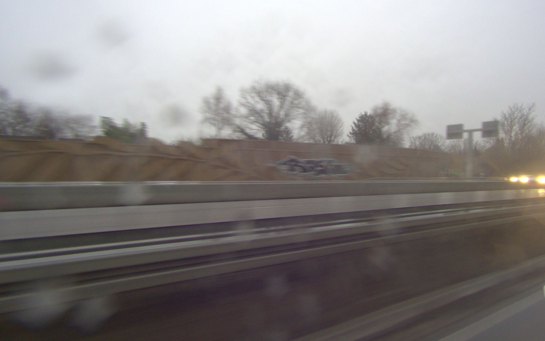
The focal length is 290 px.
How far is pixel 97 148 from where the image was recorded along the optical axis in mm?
21313

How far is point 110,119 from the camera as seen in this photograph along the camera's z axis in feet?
169

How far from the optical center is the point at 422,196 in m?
5.12

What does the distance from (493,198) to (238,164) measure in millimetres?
20374

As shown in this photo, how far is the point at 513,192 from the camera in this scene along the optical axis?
7.19m

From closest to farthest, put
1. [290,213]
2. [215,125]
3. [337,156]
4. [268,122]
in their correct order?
[290,213] → [337,156] → [215,125] → [268,122]

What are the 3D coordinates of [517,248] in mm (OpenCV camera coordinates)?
(4760, 1445, 5651)

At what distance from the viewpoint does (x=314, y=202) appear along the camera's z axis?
362 cm

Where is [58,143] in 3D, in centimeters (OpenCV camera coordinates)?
(-1486, -179, 2040)

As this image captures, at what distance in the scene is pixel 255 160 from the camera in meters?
25.8

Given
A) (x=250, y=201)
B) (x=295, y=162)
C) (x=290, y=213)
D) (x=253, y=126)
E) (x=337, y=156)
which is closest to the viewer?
(x=250, y=201)

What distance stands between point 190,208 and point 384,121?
170 ft

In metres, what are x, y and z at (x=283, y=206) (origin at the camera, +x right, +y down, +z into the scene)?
(0.12, 0.38, 3.19)

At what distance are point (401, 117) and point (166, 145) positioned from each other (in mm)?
38717

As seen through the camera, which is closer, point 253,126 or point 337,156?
point 337,156

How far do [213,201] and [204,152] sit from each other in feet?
72.1

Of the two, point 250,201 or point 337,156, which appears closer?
point 250,201

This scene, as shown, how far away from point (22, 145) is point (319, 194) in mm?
23723

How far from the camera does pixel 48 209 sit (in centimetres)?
219

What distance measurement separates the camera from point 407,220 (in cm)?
423

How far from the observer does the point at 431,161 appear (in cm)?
3413

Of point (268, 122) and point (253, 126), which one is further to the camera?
point (253, 126)

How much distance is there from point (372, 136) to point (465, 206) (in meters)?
46.5
